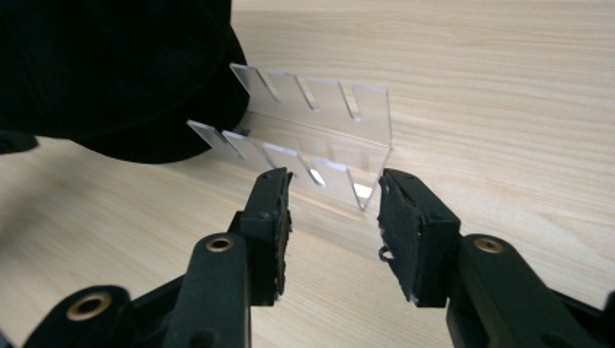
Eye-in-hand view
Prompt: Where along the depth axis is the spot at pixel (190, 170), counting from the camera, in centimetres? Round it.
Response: roughly 32 centimetres

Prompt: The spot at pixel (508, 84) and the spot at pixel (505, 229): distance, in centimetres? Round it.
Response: roughly 13 centimetres

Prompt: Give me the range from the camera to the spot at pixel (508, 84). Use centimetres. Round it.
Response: roughly 27 centimetres

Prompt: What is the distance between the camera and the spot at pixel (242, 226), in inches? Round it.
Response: roughly 3 inches

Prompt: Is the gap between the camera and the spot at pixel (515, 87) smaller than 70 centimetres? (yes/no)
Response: yes

